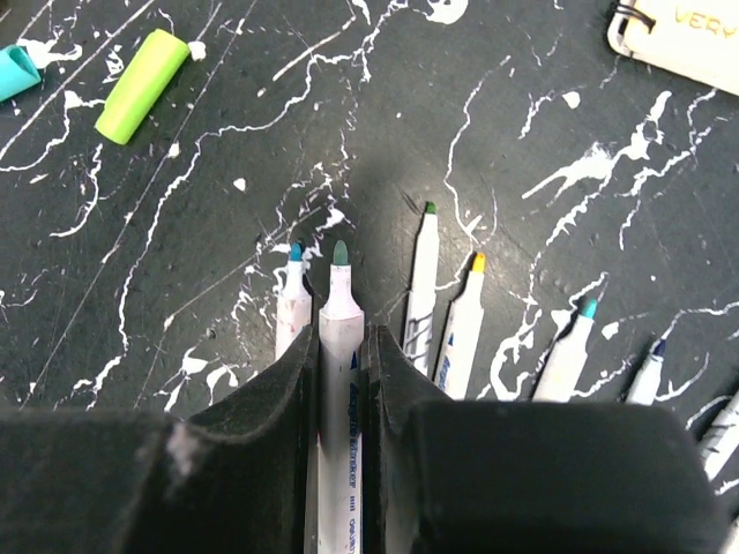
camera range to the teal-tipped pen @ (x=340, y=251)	155 millimeters.
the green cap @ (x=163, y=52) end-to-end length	41 millimeters.
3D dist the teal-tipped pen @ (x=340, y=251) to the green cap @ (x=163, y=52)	88 millimeters.
